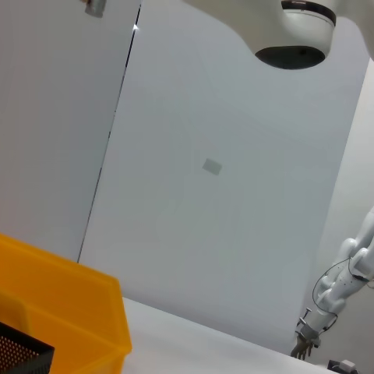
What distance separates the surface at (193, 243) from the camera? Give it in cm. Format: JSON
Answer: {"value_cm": 82.9}
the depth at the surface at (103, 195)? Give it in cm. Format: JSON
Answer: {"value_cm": 85.9}
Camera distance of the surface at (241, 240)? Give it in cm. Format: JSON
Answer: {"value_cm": 81.4}
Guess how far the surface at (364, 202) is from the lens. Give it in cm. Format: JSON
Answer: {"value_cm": 256.7}
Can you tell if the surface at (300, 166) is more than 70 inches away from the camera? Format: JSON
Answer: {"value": false}
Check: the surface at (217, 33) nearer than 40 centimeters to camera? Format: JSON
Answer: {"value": false}
